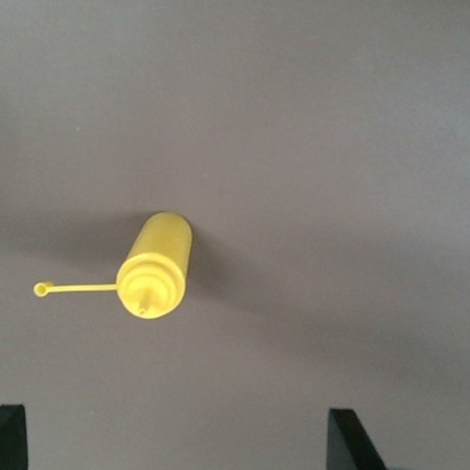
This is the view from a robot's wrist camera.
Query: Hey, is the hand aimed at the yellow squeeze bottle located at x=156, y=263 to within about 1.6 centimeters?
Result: no
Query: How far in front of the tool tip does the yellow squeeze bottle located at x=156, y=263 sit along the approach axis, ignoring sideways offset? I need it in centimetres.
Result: 19.2
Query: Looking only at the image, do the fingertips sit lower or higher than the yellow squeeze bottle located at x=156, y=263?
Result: lower
